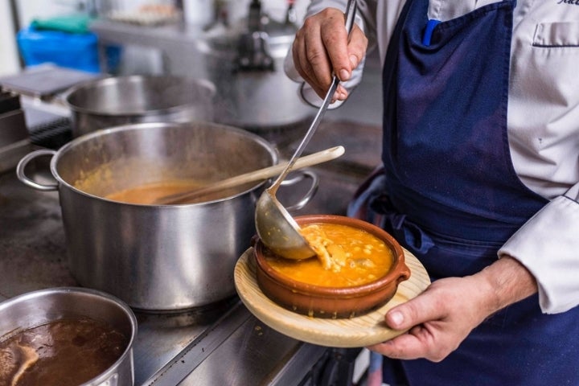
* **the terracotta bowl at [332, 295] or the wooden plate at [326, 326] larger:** wooden plate
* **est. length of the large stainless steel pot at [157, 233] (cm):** 39.7
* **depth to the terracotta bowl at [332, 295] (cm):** 96.8
